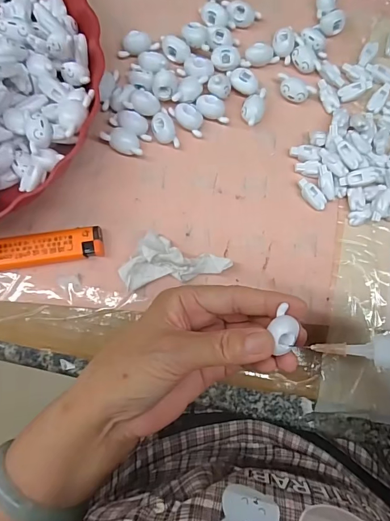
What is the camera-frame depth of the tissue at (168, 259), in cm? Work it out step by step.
Edge pixels: (122, 281), (231, 261)
Actual size across the view ≈ 8.4 cm
Size in the image = sqrt((231 - 122)^2 + (281 - 261)^2) = 111 px
Focal length ≈ 380 px
Distance from the camera = focal length * actual size / size in the image = 380 * 8.4 / 111 = 28.8 cm
